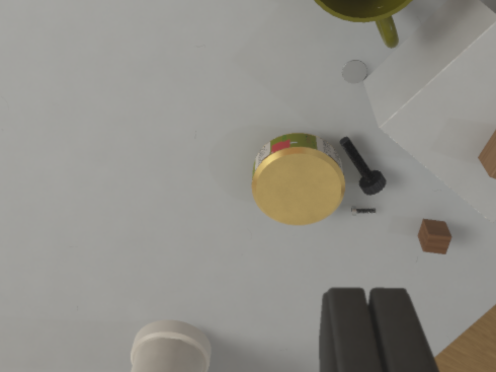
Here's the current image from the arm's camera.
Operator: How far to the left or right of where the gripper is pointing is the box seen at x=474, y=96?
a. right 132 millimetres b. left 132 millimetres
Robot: a
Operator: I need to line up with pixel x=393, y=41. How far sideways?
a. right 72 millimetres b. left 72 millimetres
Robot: a
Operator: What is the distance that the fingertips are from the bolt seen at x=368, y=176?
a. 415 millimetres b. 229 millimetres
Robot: a
